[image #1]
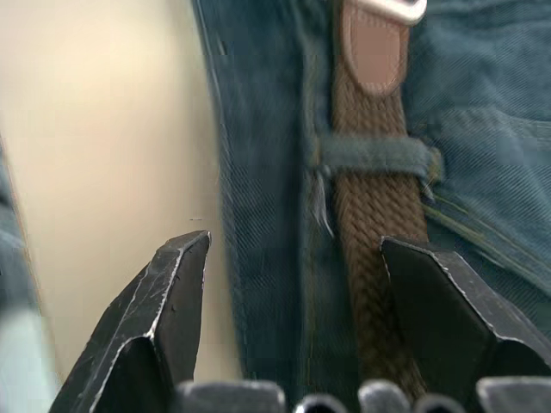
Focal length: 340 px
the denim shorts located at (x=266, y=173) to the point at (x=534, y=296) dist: 3.6 in.
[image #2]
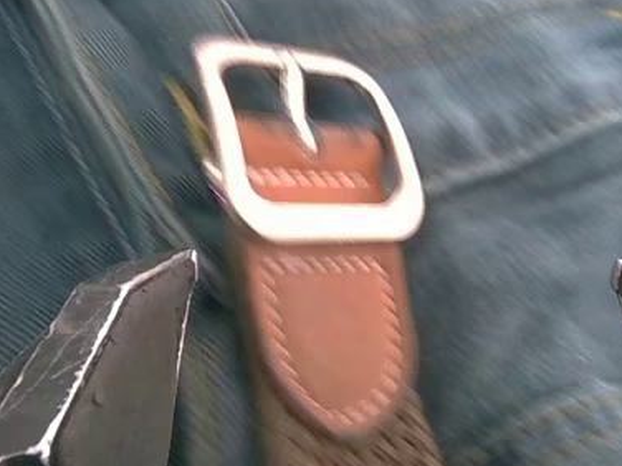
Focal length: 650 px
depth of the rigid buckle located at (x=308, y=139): 5.2 in.
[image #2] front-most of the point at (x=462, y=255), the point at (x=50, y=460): The point at (x=50, y=460).
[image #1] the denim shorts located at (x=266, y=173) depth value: 4.3 in.
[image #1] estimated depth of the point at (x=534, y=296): 4.0 in.
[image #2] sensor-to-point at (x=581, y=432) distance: 4.9 in.
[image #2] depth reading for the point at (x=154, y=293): 3.6 in.
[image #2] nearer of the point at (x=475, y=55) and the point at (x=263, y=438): The point at (x=263, y=438).
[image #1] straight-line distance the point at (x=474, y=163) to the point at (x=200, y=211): 3.7 in.
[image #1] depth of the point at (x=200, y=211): 4.6 in.
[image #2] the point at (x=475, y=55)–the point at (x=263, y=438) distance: 4.2 in.
